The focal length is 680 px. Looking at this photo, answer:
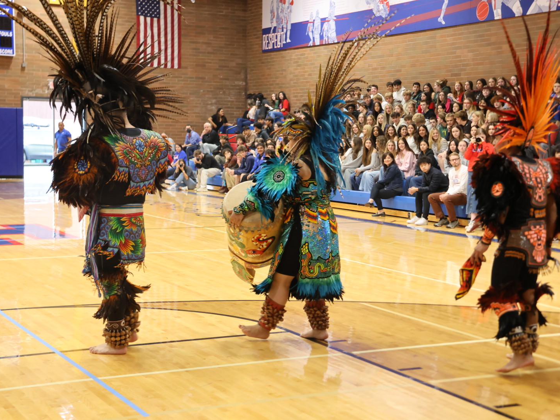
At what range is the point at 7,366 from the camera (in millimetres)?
4172

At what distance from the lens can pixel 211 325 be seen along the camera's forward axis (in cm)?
523

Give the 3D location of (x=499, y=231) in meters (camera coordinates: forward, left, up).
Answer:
(4.11, -1.33, -0.13)

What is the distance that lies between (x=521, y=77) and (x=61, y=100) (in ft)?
9.64

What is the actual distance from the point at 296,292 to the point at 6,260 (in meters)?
4.55

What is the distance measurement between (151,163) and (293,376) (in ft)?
5.33

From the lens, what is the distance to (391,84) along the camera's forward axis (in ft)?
54.4

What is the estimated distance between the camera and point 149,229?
10501 mm

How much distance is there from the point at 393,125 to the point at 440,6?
4.38m

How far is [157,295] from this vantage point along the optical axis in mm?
6170

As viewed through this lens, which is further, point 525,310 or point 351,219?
point 351,219

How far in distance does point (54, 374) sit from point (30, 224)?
7.32 metres

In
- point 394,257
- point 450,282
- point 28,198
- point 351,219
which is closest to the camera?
point 450,282

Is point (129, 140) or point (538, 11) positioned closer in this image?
point (129, 140)

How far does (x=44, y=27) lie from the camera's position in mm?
4182

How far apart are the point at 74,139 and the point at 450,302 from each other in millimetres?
3510

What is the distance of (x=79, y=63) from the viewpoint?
14.1 feet

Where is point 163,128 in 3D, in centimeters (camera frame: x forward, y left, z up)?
(2310, 392, 275)

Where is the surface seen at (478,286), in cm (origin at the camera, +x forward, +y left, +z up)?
(683, -199, -77)

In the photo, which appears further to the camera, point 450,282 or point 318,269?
point 450,282

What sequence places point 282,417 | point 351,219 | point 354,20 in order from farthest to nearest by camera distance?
point 354,20, point 351,219, point 282,417

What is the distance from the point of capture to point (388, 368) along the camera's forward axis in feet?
13.9

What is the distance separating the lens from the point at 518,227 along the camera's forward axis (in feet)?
13.3
